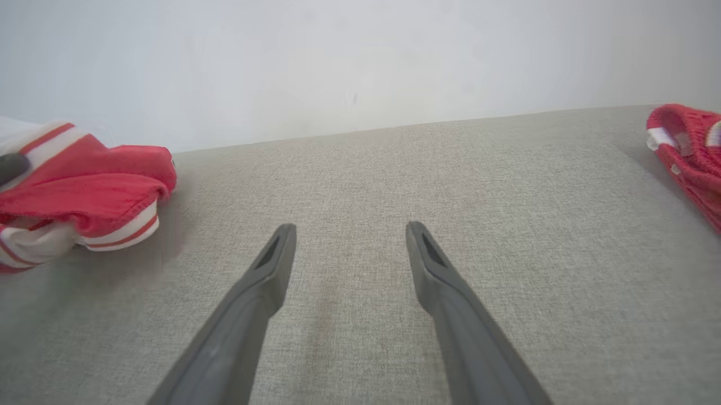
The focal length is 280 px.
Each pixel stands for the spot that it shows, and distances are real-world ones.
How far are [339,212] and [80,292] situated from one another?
18.0 centimetres

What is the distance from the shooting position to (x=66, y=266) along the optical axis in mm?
196

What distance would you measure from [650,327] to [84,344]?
28.1 cm

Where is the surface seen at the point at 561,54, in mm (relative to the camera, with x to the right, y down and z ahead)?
(288, -243, 382)

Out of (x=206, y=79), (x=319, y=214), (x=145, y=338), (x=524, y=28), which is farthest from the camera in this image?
(x=206, y=79)

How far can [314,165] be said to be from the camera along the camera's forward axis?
0.871 feet

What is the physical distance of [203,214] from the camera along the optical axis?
0.22 meters

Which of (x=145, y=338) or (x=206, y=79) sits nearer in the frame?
(x=145, y=338)

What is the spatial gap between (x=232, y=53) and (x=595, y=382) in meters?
0.56

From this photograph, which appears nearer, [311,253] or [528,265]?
[528,265]

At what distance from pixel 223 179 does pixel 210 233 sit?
0.285 feet

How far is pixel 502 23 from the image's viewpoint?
0.37 metres

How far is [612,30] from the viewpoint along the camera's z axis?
35.6 centimetres

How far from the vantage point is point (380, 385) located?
0.373 ft

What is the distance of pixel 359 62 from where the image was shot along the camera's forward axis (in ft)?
1.39

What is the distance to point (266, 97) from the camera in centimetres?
47.1

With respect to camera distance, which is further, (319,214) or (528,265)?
(319,214)

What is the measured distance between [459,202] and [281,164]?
0.18 meters

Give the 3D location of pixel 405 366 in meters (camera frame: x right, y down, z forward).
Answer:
(0.019, 0.061, 0.117)

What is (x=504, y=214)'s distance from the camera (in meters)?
0.17

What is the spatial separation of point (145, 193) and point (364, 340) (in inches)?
7.77

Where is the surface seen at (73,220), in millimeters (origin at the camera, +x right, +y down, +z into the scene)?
(-193, -3, 179)

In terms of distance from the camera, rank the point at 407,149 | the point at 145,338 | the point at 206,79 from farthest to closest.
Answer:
the point at 206,79 > the point at 407,149 > the point at 145,338
